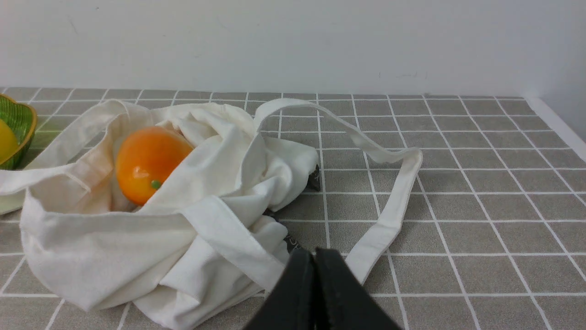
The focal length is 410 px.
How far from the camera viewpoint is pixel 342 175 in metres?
0.443

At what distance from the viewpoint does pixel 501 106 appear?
23.00 inches

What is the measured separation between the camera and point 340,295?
3.13 inches

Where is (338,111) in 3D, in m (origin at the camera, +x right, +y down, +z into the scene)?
(0.062, -0.078, 0.563)

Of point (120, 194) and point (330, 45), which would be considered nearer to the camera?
point (120, 194)

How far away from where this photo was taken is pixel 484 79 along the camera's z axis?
0.596 m

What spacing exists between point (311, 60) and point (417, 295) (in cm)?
36.3

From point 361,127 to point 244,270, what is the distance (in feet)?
1.058

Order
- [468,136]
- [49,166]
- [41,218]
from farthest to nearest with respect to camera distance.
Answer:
[468,136] > [49,166] > [41,218]

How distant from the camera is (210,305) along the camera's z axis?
0.269 metres

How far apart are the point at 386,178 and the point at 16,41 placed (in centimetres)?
50.6

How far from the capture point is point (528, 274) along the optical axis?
33.9 cm

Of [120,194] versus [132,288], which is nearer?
[132,288]

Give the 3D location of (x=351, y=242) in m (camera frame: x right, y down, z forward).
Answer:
(0.052, 0.064, 0.364)

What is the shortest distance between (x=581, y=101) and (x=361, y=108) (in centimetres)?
33.9

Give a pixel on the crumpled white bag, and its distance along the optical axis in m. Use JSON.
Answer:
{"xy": [137, 256], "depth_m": 0.270}

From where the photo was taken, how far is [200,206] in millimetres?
272

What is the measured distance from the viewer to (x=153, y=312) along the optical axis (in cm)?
28.1
